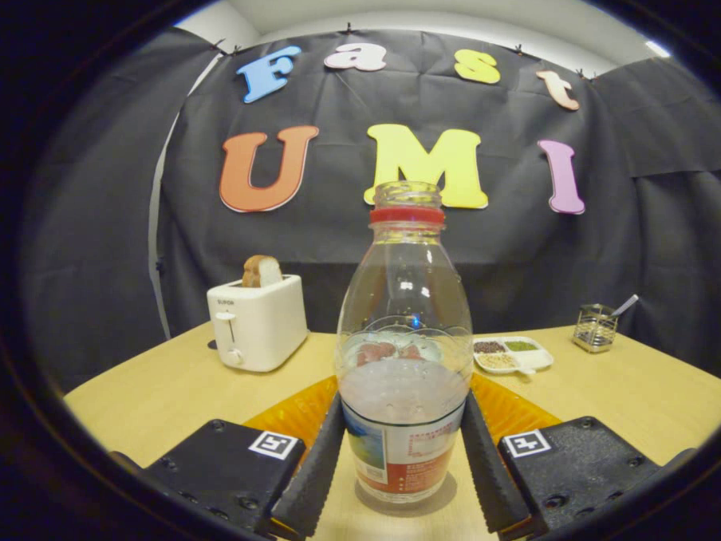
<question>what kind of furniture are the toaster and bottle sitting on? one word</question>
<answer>table</answer>
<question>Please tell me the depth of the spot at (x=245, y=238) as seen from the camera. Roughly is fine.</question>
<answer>about 68 centimeters</answer>
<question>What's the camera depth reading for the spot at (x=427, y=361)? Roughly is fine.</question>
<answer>about 9 centimeters</answer>
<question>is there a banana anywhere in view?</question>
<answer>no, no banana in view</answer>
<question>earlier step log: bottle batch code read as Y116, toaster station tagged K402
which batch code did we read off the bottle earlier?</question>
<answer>Y116</answer>
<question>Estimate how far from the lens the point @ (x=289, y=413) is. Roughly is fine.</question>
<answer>about 10 centimeters</answer>
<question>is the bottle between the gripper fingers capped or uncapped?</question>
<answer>uncapped</answer>
